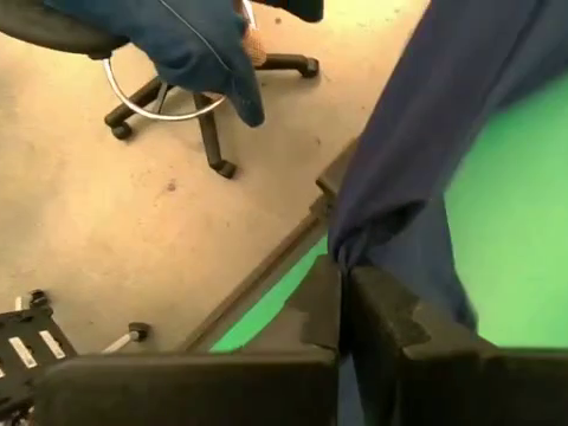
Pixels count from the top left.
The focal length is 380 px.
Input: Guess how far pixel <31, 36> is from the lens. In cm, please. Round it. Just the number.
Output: 63
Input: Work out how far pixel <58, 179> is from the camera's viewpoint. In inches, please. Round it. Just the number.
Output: 53
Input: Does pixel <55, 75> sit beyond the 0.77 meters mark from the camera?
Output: Yes
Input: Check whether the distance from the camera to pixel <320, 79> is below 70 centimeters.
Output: No
